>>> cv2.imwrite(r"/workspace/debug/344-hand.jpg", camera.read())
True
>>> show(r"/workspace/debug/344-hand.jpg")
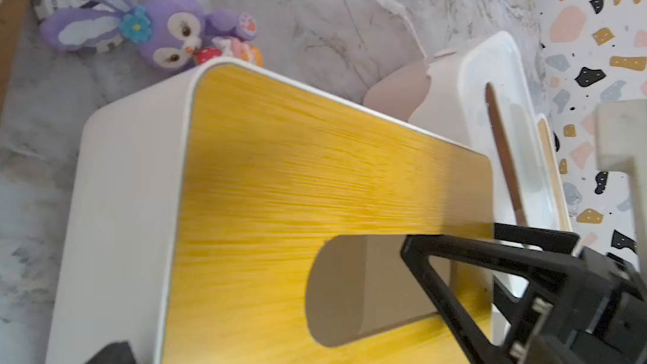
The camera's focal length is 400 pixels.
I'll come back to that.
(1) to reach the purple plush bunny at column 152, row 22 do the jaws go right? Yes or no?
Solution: no
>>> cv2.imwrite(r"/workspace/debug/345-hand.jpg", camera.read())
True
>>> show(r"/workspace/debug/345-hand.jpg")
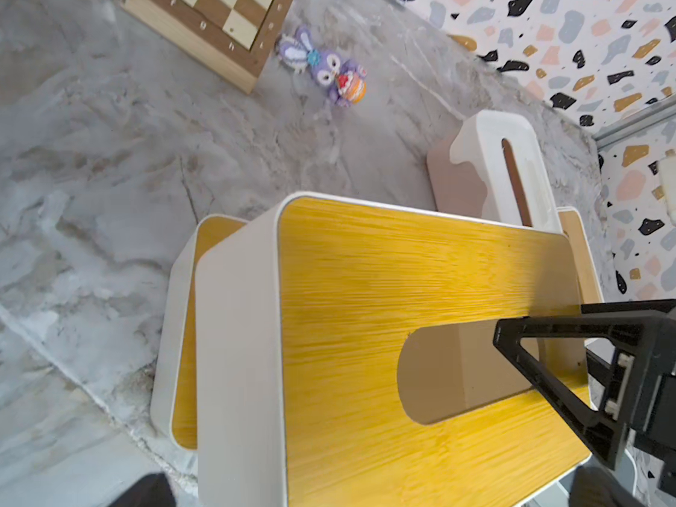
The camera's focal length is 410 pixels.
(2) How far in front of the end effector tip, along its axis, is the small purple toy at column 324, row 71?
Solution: 39.5 centimeters
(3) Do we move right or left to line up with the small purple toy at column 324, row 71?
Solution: left
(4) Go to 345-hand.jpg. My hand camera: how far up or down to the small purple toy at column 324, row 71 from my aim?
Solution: up by 6.3 centimeters
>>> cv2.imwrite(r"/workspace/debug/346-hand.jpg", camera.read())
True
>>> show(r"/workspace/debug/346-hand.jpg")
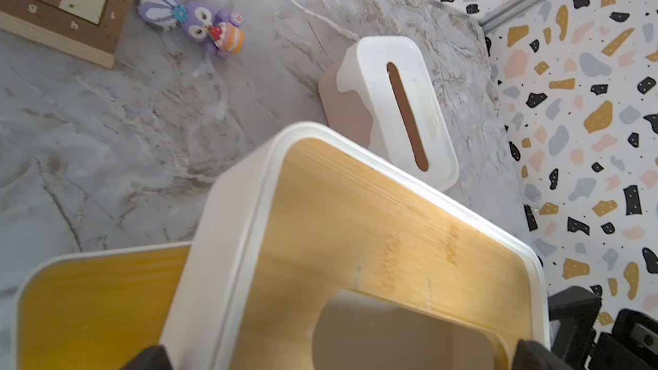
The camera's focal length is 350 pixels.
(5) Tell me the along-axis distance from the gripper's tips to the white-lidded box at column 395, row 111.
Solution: 33.1 centimeters
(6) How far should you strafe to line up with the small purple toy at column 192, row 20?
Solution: left by 14.8 centimeters
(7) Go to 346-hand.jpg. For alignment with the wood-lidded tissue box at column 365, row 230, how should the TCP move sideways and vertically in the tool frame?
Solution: right by 0.7 centimeters; up by 1.4 centimeters
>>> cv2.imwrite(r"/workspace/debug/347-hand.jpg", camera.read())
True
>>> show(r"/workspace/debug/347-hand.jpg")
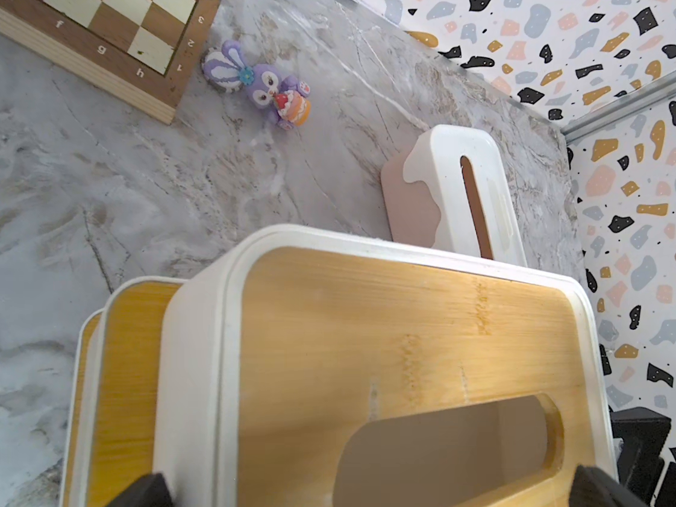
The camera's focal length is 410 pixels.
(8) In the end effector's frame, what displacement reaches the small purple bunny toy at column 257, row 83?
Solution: left by 10.5 centimeters; up by 5.7 centimeters; forward by 33.0 centimeters
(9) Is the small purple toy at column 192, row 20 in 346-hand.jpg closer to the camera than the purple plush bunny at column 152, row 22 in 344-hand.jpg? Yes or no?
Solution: no
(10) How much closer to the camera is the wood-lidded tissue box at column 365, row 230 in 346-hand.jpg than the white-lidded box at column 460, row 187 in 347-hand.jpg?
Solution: 30.5 centimeters
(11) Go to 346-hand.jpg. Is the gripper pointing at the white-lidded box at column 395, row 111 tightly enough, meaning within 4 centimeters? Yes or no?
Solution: no
